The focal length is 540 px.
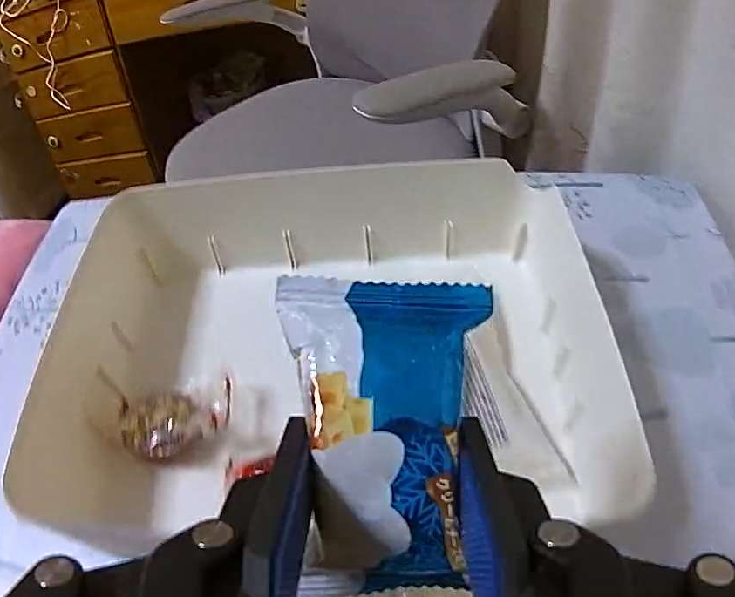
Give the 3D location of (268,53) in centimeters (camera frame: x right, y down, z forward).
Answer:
(-31.8, -77.9, 155.7)

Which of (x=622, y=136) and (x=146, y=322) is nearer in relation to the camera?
(x=146, y=322)

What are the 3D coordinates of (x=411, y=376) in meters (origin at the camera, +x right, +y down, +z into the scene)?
(0.009, 0.016, 0.112)

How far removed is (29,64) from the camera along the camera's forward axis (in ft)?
3.516

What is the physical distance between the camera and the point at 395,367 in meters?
0.113

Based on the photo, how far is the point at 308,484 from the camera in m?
0.100

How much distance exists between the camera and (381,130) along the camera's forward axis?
87.0 centimetres

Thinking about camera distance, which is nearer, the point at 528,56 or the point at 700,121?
the point at 700,121

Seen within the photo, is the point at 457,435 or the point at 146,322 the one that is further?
the point at 146,322

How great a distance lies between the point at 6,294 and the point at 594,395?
718 mm

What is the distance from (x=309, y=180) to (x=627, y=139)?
0.349m

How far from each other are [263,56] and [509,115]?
3.678 feet

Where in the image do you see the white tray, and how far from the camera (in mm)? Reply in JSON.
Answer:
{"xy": [599, 322], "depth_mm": 262}

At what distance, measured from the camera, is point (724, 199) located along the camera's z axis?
409 millimetres

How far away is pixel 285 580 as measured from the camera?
0.246 feet

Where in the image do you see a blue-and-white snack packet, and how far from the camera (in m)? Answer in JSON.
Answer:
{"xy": [411, 391], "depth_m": 0.111}

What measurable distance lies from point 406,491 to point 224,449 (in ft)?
0.811

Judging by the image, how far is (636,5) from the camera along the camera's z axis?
0.389 metres

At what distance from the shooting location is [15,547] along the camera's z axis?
277 millimetres
